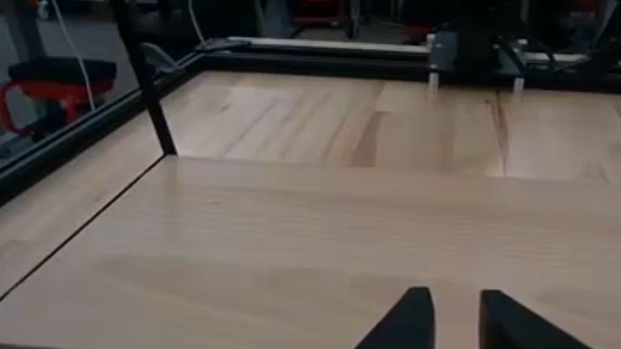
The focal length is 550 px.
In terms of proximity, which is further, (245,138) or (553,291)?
(245,138)

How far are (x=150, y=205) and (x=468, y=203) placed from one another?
0.658ft

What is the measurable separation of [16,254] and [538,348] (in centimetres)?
40.8

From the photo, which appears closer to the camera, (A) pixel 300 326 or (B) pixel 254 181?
(A) pixel 300 326

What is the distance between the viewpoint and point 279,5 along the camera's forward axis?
2.532 meters

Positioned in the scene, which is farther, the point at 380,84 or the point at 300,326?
the point at 380,84

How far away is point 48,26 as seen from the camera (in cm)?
319.0

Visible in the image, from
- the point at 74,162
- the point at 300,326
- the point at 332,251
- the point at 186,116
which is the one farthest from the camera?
the point at 186,116

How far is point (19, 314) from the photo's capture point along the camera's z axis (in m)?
0.277

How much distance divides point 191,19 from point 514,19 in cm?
200.8

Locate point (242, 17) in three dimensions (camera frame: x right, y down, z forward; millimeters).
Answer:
(-291, -700, 2643)

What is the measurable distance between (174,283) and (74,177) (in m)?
0.263

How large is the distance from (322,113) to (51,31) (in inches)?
116.57

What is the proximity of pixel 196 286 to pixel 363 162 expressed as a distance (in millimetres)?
265

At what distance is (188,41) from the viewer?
2.647 metres

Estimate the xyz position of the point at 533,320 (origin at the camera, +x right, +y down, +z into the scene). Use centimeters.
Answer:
(3.5, 2.3, 8.2)

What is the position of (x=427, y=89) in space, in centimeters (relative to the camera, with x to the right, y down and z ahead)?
(15.1, -10.9, 70.4)

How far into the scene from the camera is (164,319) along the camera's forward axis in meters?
0.264

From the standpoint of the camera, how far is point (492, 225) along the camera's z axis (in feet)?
1.042

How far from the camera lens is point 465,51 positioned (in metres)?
0.693

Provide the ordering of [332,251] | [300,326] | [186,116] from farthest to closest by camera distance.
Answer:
[186,116]
[332,251]
[300,326]

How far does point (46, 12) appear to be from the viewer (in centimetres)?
324.5

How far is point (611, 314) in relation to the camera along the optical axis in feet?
0.784
